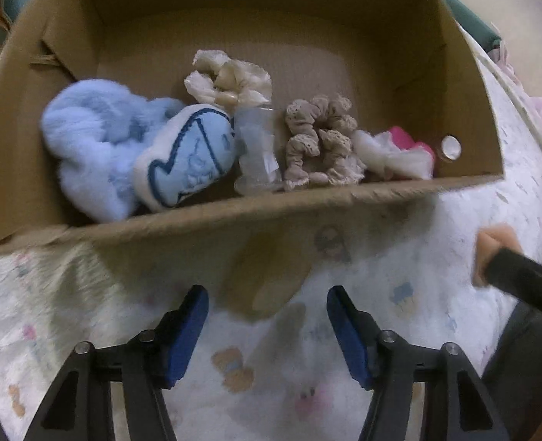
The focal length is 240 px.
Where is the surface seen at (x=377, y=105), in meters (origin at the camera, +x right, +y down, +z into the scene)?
(0.098, -0.105, 0.184)

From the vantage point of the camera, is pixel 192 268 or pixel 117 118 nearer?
pixel 117 118

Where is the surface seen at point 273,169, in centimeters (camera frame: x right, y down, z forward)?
(0.2, -2.6, 12.1)

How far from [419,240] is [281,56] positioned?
0.18 m

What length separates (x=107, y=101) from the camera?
0.08 meters

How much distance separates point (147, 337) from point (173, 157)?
0.07 meters

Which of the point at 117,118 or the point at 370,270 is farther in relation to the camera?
the point at 370,270

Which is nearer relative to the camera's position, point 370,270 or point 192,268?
point 192,268

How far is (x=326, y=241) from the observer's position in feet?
0.48

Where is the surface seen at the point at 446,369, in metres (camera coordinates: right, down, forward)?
(0.059, 0.049, 0.051)

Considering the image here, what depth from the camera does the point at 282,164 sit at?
0.504 ft

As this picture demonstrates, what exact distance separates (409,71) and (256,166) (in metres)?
0.19

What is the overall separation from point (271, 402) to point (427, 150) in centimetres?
21.4

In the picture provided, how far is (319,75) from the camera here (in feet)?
0.55

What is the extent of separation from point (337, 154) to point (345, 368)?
141 mm

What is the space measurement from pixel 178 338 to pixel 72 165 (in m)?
0.08

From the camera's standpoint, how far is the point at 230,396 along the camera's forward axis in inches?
4.19

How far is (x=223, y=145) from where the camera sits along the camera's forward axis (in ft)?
0.37

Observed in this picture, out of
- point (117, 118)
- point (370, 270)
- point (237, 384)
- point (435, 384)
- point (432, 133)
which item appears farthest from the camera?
point (432, 133)

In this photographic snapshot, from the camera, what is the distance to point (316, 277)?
139 mm

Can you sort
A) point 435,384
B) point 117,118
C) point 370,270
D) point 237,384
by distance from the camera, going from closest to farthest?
point 435,384 < point 117,118 < point 237,384 < point 370,270

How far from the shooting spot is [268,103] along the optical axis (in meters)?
0.12

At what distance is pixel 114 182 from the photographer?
8.0 centimetres
